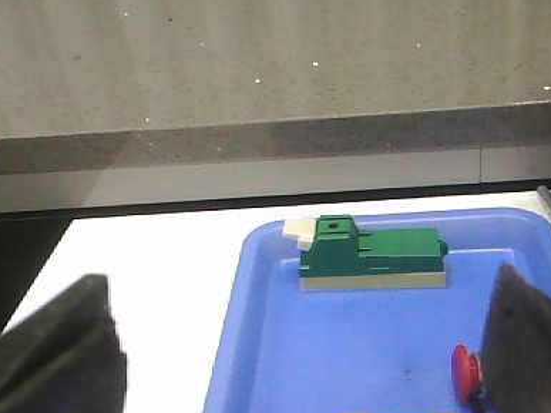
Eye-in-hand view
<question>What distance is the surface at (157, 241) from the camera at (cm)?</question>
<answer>Approximately 68.6 cm.</answer>
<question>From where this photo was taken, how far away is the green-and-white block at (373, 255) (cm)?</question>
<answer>56.1 cm, roughly.</answer>
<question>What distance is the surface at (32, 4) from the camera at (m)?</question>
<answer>1.212 m or so.</answer>
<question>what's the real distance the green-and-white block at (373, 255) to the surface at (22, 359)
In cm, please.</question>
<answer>Looks like 49.0 cm.</answer>
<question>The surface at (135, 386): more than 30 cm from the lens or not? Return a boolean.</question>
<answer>True</answer>
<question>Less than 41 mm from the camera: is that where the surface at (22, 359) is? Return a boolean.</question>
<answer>False</answer>
